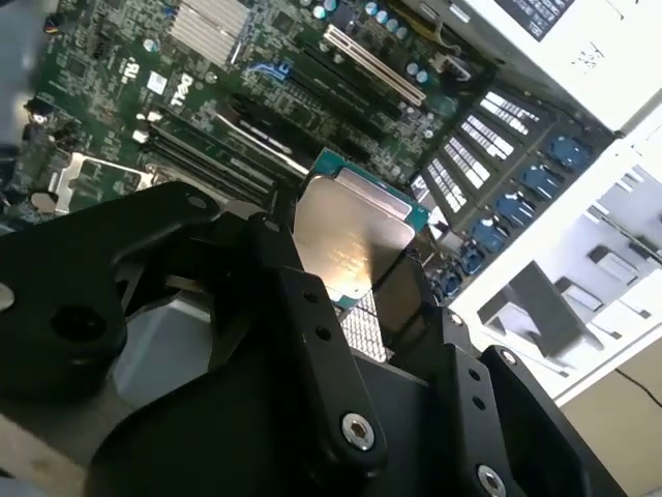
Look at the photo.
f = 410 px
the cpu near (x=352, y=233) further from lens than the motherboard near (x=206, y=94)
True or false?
False.

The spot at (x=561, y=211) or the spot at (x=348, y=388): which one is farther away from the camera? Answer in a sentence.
For the spot at (x=561, y=211) versus the spot at (x=348, y=388), the deeper object is the spot at (x=561, y=211).

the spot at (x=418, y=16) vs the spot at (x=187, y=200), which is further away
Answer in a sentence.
Of the spot at (x=418, y=16) and the spot at (x=187, y=200), the one farther from the camera is the spot at (x=418, y=16).

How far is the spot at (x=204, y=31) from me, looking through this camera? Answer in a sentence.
The image puts the spot at (x=204, y=31) at a depth of 28.8 cm.

